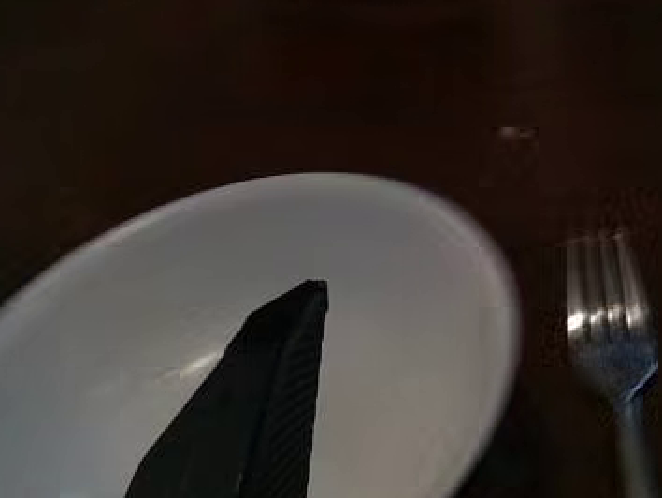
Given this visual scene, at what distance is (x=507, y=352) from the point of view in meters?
0.174

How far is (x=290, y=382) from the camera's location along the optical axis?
89 mm

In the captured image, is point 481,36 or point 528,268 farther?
point 481,36

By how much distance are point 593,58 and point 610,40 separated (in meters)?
0.022

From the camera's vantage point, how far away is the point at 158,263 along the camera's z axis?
0.808 ft

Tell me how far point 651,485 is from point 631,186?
0.131m

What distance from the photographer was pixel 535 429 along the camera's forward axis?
0.205 meters

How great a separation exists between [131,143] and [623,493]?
1.059 ft

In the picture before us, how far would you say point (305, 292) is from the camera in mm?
104

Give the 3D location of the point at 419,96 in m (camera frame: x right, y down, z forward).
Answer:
(0.046, -0.078, 0.381)

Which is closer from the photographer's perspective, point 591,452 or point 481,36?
point 591,452

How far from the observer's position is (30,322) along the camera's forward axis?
226 millimetres

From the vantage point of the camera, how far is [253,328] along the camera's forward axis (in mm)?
95

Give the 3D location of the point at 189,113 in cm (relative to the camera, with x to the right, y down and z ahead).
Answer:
(-7.9, -7.7, 43.6)

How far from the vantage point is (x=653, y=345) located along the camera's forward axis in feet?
0.702

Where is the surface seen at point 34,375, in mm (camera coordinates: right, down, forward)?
(-83, 35, 226)

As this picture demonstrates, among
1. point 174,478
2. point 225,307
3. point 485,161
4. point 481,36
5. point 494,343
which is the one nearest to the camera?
point 174,478

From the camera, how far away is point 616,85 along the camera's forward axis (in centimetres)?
34.0

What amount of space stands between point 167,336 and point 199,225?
36 mm

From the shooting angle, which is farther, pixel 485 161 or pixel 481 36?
pixel 481 36

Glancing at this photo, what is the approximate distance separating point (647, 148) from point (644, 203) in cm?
3.7

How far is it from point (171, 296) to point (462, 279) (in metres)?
0.098

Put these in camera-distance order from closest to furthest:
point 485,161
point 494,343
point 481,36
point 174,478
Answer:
point 174,478 < point 494,343 < point 485,161 < point 481,36
